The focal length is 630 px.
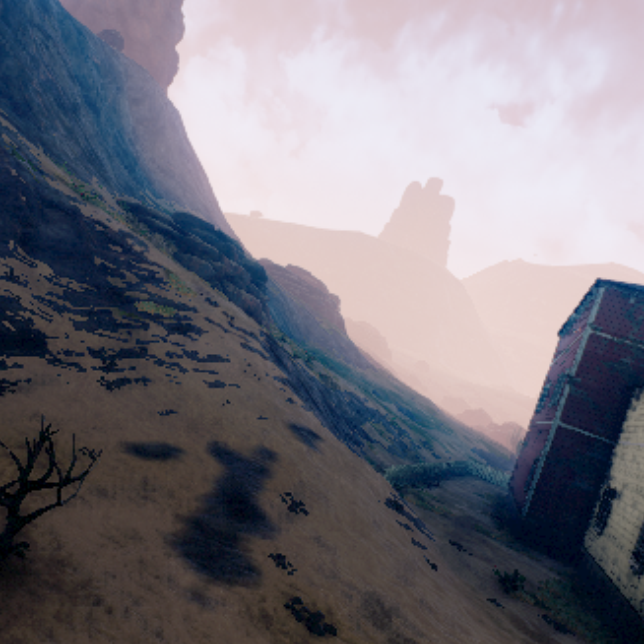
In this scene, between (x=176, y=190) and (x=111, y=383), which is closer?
(x=111, y=383)

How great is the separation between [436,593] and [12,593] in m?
8.72

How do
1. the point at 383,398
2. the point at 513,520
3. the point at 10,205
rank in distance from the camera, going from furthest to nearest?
the point at 383,398 > the point at 513,520 > the point at 10,205

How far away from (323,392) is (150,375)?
18.3 metres

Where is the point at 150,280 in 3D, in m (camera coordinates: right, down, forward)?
(-6.41, -1.54, 22.70)

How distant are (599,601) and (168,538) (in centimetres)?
1502

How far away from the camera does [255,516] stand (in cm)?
1252

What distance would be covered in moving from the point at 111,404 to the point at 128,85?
63092 mm

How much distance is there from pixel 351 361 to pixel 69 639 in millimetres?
62627

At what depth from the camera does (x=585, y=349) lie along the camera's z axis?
2692cm

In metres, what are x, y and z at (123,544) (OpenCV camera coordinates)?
(-3.12, 3.44, 9.59)

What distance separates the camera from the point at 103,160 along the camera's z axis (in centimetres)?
4435

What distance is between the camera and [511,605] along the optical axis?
1588 centimetres

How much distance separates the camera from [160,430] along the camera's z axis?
14.6 meters

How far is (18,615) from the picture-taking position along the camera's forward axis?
6701mm

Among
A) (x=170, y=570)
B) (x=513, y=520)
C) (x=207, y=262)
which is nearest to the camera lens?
(x=170, y=570)

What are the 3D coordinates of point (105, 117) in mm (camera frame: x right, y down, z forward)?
(-19964, -18717, 55430)

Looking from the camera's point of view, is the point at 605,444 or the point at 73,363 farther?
the point at 605,444

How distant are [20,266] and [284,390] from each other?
940cm

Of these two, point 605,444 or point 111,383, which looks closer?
point 111,383

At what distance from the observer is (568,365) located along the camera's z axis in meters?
29.6

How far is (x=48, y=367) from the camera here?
15.6 metres

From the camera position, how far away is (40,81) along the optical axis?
36331 mm
